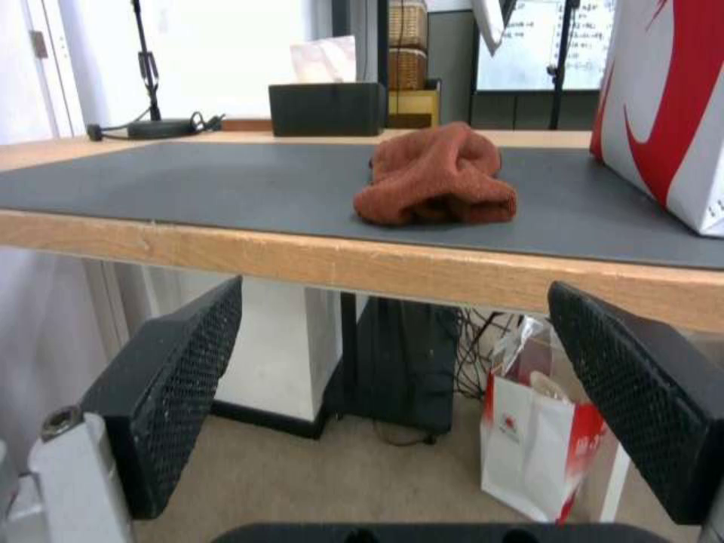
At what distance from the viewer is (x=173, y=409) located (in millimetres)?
81

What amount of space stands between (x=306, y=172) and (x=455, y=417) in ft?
3.459

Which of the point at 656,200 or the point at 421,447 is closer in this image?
the point at 656,200

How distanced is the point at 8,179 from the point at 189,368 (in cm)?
54.7

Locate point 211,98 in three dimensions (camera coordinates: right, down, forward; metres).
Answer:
(-0.403, -0.356, 0.970)

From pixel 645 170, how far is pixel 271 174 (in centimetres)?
36.7

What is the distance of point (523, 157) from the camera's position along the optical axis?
19.35 inches

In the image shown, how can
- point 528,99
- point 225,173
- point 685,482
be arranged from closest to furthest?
1. point 685,482
2. point 225,173
3. point 528,99

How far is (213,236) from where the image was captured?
27.1 cm

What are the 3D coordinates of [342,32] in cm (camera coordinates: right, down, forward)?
(-5.9, -50.4, 100.4)

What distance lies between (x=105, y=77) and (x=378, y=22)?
2.842 feet

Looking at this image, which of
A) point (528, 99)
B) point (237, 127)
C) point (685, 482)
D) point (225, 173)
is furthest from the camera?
point (528, 99)

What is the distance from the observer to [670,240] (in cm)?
22.8

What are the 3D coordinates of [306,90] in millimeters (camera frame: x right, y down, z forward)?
(-116, -285, 747)

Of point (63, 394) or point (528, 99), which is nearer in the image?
point (63, 394)

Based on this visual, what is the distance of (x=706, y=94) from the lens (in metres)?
0.232

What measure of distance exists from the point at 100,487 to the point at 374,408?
1.219 m

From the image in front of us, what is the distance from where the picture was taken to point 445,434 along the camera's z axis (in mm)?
1246

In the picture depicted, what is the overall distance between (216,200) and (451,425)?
1.011 metres

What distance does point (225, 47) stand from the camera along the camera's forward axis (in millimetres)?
922

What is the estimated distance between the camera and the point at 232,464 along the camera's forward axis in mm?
1190

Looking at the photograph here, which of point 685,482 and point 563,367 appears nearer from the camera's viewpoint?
point 685,482

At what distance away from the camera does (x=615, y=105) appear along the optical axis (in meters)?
0.356
